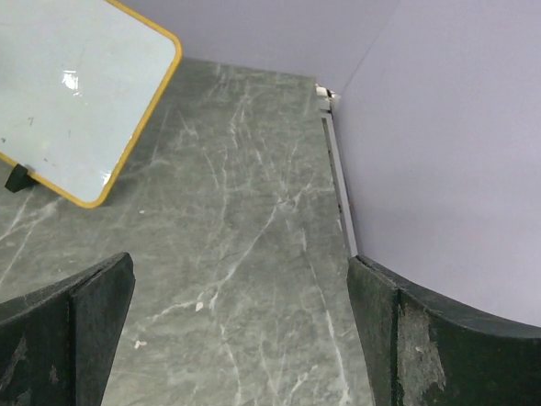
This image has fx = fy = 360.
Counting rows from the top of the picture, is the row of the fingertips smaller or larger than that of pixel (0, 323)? smaller
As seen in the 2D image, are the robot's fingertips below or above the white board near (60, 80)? below
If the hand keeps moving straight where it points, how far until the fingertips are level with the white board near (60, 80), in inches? 11.0 in
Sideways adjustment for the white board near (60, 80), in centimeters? 20.8 cm to the left
